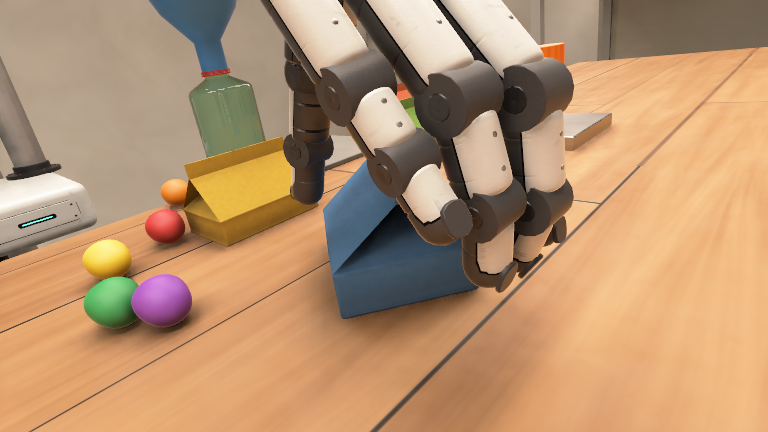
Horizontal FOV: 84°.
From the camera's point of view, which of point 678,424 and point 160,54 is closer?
point 678,424

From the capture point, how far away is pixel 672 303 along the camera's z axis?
0.756 feet

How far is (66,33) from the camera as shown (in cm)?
230.6

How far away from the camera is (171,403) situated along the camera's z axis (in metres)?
0.215

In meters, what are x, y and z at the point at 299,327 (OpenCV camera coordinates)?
(-0.051, 0.067, 0.259)

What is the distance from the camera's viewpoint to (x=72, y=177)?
95.40 inches

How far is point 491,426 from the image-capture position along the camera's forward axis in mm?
175

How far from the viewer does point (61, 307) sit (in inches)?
12.95

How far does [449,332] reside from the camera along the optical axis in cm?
23.5

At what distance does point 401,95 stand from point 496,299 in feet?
1.978

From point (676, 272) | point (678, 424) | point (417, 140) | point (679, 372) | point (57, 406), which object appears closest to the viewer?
point (417, 140)

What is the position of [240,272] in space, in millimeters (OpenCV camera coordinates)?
(-114, 45, 340)

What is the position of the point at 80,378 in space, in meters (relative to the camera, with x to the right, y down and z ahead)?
(-0.172, 0.092, 0.244)

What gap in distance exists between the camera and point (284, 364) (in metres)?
0.230

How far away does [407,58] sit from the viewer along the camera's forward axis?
0.451 feet

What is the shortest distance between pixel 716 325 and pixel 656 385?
0.189 ft

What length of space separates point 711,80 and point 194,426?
0.996m

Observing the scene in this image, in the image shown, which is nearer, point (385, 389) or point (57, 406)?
point (385, 389)

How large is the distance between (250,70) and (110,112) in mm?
972

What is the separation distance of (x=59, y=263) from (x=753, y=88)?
983 mm

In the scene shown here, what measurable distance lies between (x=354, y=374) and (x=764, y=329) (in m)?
0.197

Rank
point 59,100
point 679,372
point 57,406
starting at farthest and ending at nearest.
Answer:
1. point 59,100
2. point 57,406
3. point 679,372
